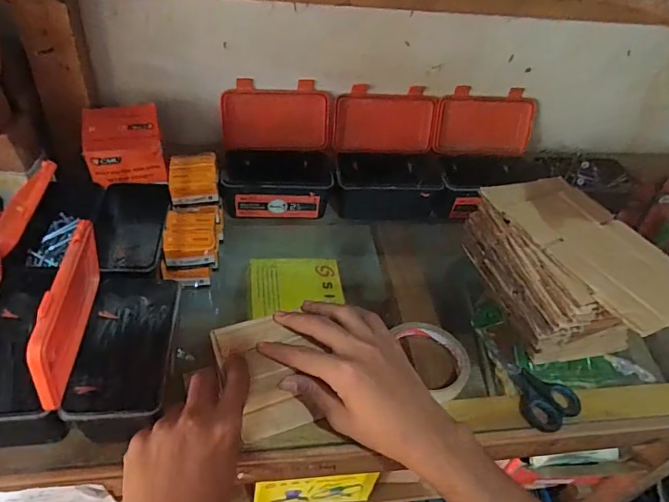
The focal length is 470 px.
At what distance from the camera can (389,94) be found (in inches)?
25.72

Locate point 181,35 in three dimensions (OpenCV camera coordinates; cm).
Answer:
(-18.3, -25.7, 56.4)

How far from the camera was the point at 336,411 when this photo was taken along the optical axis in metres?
0.385

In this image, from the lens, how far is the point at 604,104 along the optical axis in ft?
2.362

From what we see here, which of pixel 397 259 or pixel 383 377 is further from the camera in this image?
pixel 397 259

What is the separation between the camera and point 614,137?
0.761 m

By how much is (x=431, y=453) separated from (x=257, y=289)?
434mm

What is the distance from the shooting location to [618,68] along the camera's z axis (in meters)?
0.672

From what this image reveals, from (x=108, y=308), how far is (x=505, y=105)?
1.900 feet

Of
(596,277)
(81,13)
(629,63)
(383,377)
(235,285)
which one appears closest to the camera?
(383,377)

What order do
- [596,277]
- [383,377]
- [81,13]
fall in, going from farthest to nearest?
[81,13]
[596,277]
[383,377]

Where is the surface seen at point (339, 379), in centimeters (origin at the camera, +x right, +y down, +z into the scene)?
(0.4, 10.1, 37.2)

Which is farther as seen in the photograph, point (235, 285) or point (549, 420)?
point (235, 285)

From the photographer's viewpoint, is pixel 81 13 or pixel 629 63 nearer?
pixel 81 13

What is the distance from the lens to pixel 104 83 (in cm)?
59.8

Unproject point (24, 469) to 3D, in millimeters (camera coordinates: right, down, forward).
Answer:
(-260, 183, 393)

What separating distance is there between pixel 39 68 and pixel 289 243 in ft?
1.495

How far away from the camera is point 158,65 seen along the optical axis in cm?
58.8

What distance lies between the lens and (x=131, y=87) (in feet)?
1.983

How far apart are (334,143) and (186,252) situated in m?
0.273

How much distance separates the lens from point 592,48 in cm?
64.3

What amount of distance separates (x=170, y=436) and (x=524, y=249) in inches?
14.85

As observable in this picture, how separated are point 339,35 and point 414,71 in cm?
11.4
